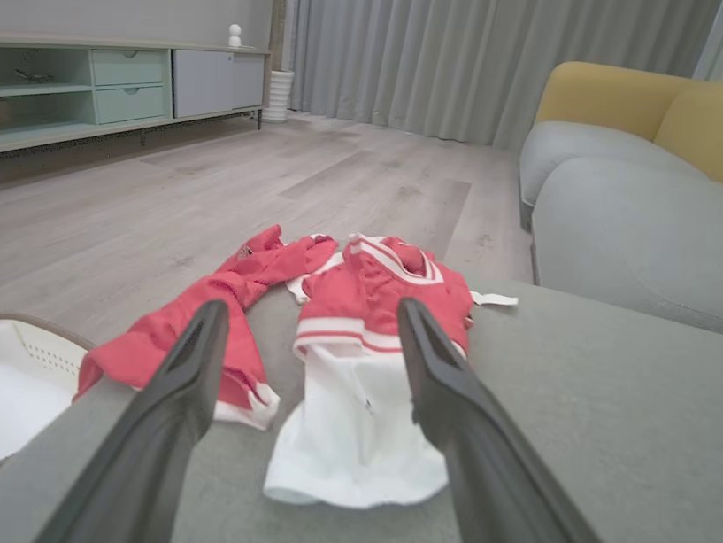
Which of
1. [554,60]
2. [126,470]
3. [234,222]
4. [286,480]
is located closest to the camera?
[126,470]

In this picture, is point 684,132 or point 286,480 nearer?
point 286,480

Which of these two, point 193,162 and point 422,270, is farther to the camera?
point 193,162

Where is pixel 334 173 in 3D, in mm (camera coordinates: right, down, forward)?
(-138, -501, 2219)

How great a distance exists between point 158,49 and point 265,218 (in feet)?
3.45

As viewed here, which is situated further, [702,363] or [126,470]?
[702,363]

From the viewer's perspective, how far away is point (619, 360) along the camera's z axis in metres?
0.37

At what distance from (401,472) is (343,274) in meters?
0.13

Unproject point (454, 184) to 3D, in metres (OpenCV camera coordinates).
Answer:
(0.481, -0.454, 2.350)

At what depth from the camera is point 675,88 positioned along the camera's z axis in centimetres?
241.3

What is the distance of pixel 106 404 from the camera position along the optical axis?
26.1 centimetres

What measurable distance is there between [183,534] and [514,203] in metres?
2.21

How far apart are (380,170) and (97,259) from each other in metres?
1.59

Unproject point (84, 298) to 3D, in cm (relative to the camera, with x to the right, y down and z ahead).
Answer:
(-65.0, 6.5, 94.6)

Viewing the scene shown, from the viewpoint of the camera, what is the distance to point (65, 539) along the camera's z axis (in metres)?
0.05

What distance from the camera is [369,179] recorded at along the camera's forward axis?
7.163 ft

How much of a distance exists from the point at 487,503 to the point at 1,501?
0.26m

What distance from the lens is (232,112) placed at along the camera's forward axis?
2562 millimetres

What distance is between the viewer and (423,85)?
11.619 feet

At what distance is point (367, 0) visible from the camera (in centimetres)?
341.3

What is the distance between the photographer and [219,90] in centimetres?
237.1

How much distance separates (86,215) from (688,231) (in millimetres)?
1579

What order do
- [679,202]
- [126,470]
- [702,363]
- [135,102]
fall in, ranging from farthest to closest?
[135,102] > [679,202] > [702,363] > [126,470]
